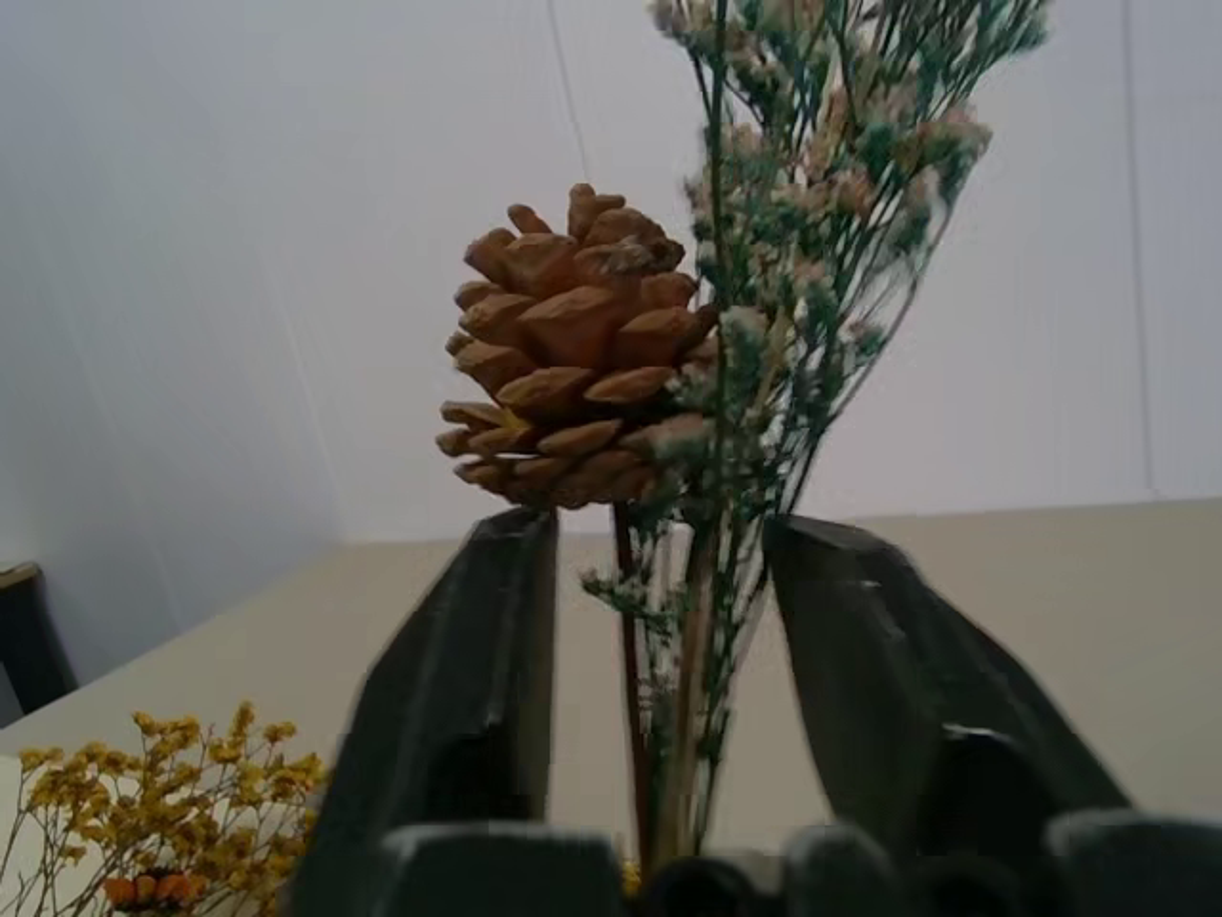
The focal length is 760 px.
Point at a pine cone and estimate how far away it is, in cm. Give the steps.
Location: (579, 325)
Opposite edges: (557, 505), (604, 195)
Size in pixels = √((604 - 557)² + (505 - 195)²) = 314 px
Actual size ≈ 4.2 cm
Distance = focal length · actual size / size in pixels = 760 · 4.2 / 314 = 10.2 cm
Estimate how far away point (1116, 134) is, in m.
0.477
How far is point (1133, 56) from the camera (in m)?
0.463
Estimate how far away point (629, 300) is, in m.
0.094
